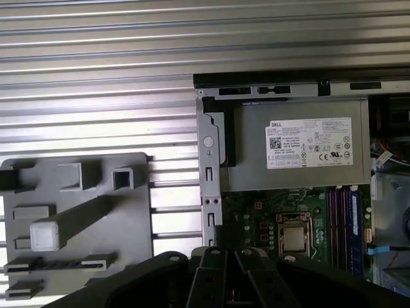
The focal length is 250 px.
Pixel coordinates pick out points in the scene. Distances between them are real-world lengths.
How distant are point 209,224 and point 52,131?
0.998 ft

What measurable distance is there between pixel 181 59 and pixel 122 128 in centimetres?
13.5

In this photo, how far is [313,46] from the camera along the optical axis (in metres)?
0.371

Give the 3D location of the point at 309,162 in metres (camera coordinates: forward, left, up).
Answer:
(0.226, -0.093, -0.005)

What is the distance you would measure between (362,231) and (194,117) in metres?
0.293

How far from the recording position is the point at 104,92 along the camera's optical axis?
0.378m

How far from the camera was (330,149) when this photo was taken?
0.740ft

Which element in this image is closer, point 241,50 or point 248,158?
point 248,158

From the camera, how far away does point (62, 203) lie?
1.230ft

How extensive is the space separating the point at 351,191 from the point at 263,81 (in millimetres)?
239

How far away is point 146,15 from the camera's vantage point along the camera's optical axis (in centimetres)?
37.3

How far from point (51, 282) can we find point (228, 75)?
39.5 centimetres

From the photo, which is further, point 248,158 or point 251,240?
point 251,240

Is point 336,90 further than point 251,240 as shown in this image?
No

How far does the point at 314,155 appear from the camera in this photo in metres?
0.226

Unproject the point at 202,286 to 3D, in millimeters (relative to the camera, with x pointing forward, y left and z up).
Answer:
(86, 1, -44)

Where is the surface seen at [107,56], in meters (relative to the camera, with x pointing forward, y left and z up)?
(0.376, 0.147, 0.149)

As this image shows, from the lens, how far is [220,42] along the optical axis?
37.3 centimetres

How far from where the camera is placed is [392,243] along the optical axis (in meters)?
0.387

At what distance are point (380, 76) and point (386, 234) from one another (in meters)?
0.287

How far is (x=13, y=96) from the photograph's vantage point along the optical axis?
380 mm
